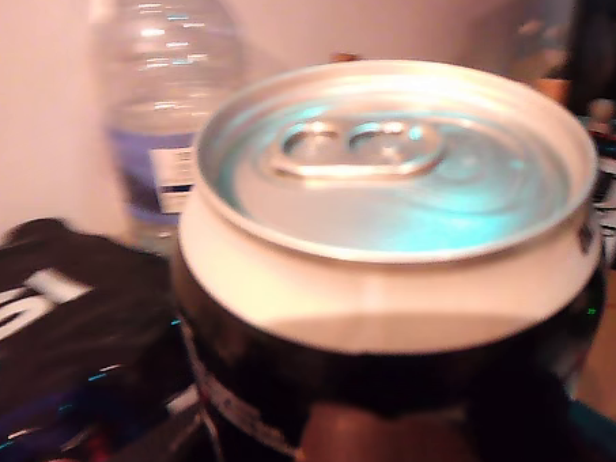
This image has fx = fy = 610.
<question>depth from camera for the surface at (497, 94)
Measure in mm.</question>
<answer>About 93 millimeters.</answer>
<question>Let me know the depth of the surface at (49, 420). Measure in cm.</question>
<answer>About 37.1 centimeters.</answer>
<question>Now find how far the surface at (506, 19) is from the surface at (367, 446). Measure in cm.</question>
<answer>About 172.0 centimeters.</answer>
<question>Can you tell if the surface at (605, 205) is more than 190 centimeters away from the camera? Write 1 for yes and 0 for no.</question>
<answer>0</answer>
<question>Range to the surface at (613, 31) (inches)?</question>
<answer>About 100.7 inches.</answer>
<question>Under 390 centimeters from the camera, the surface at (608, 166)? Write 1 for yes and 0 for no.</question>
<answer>1</answer>
